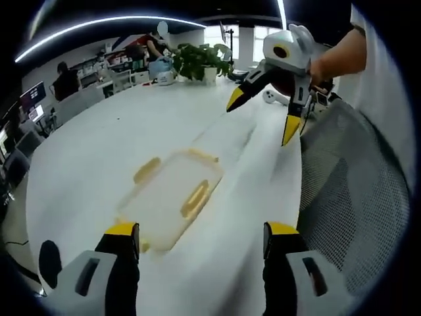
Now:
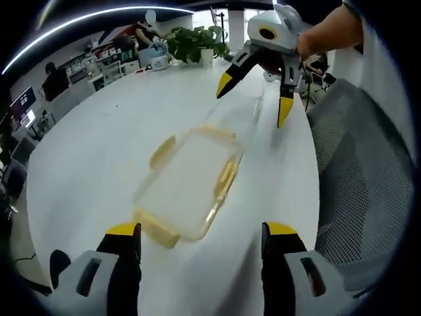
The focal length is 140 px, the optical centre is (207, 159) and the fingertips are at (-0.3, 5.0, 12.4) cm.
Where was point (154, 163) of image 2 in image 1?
[139, 179]
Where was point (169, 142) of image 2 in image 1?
[153, 162]
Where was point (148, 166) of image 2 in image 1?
[133, 181]
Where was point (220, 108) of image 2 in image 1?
[211, 131]
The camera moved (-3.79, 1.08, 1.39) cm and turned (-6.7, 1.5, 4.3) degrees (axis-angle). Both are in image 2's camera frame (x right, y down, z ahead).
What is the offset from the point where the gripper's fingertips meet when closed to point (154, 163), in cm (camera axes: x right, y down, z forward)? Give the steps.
In image 1: (139, 179)
Lens distortion: too large to triangulate
Depth by eye ≈ 19.0 cm
Right of the camera ≈ -7.6 cm
Down from the camera ≈ 0.6 cm
Offset = (right, down, depth) − fingertips = (-7.6, 0.6, 19.0) − (-0.3, 5.0, 12.4) = (-7.3, -4.4, 6.6) cm
Between the fingers? no
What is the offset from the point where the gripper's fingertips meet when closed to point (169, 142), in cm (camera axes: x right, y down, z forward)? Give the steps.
In image 1: (153, 162)
Lens distortion: too large to triangulate
Depth by eye ≈ 20.5 cm
Right of the camera ≈ -5.8 cm
Down from the camera ≈ -2.6 cm
Offset = (right, down, depth) − fingertips = (-5.8, -2.6, 20.5) − (-0.3, 5.0, 12.4) = (-5.5, -7.6, 8.1) cm
Between the fingers? no
